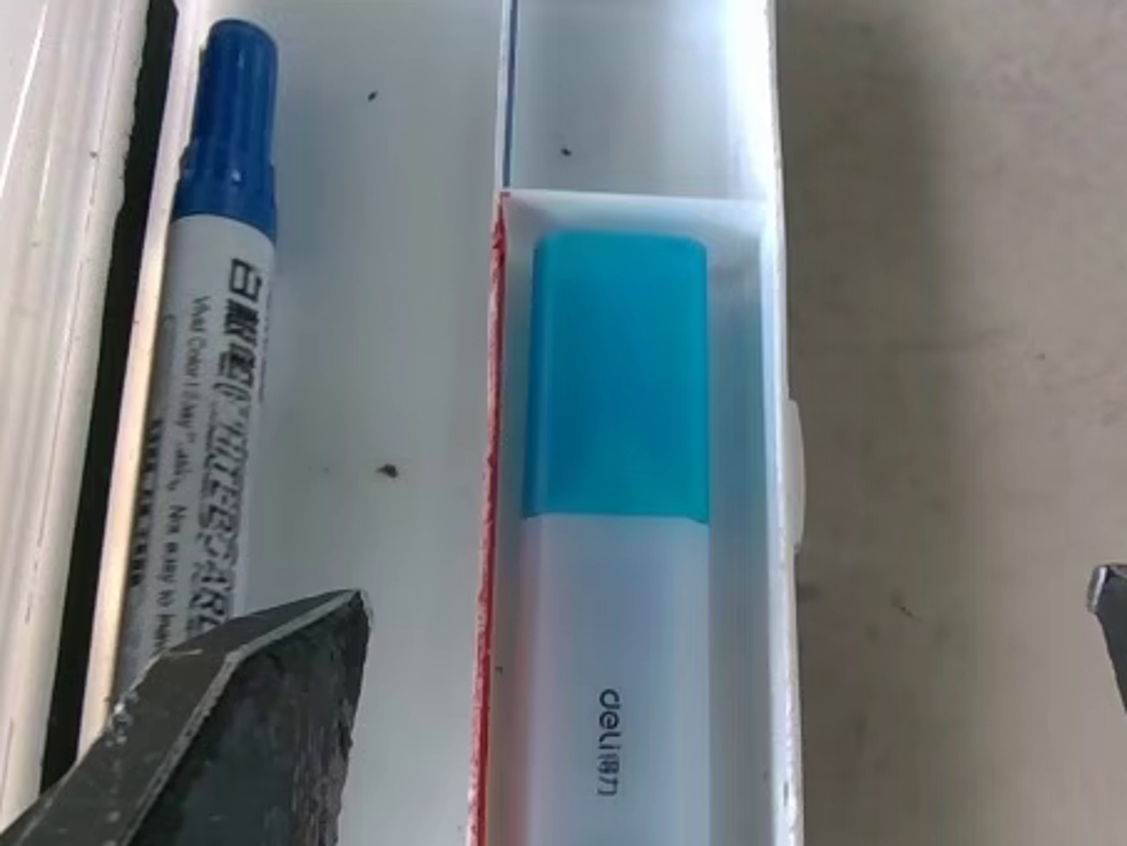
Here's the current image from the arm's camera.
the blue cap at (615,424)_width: 2.3 cm.
